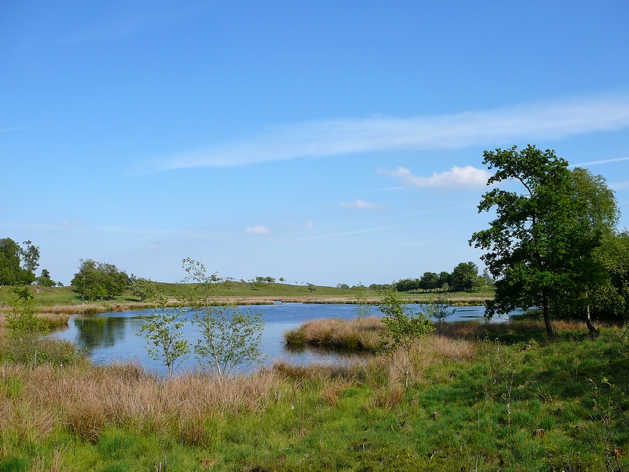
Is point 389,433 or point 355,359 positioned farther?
point 355,359

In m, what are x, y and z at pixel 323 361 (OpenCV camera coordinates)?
(0.41, 5.57, 18.91)

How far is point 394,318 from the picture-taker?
13586 millimetres

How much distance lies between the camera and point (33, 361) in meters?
15.4

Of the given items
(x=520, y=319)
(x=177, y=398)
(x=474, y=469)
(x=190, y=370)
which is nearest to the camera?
(x=474, y=469)

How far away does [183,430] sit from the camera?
8172 millimetres

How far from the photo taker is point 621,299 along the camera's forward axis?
2081 cm

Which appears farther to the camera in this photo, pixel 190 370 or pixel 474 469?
pixel 190 370

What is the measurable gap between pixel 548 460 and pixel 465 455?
122 centimetres

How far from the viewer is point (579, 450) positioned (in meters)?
6.88

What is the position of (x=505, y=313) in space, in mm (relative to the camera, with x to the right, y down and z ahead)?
(9888, 3991, 22047)

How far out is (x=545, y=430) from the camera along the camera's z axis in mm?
7973

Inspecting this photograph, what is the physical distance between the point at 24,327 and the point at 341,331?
59.9ft

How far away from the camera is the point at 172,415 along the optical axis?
870 centimetres

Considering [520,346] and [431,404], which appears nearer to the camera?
[431,404]

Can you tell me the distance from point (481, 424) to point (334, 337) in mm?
20866

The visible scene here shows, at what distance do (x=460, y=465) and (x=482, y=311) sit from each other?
181ft

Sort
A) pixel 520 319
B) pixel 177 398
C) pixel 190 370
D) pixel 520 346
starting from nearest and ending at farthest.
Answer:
1. pixel 177 398
2. pixel 190 370
3. pixel 520 346
4. pixel 520 319

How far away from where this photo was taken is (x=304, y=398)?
11086 mm

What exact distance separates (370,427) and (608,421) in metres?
4.26

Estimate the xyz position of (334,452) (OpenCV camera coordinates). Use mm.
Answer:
(354, 3755, 7375)

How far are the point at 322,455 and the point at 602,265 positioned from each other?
60.4 ft

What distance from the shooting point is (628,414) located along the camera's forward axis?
26.4 ft
